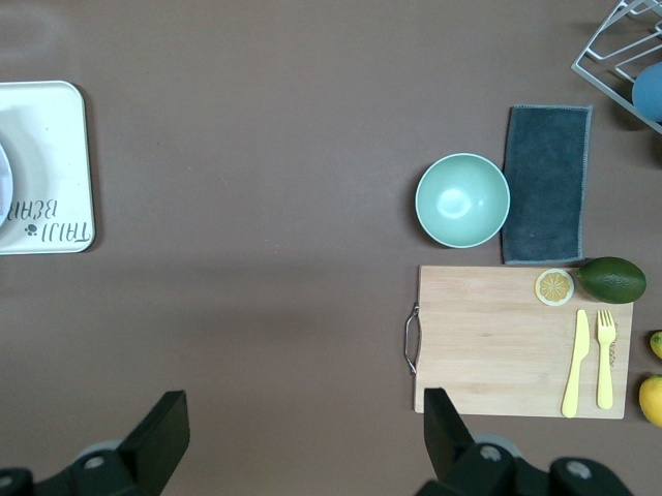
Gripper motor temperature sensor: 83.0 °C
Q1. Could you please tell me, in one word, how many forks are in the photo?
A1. One

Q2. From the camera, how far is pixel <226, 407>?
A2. about 65.3 centimeters

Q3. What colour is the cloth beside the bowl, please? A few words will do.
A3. Dark greyish blue

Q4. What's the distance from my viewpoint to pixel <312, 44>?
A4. about 59.9 centimeters

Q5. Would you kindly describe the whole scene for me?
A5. Various kitchen items are laid out on a brownish-grey surface, including a bowl, a cloth, a white tray and a wooden board with cutlery, a cut lemon and a green fruit on it. Part of a white rack shows at the top right, with yellow fruit at the right edge. Two black robot parts reach in from the bottom of the view.

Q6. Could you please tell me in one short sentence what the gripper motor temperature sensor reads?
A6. The gripper motor temperature sensor reads 83.0 °C.

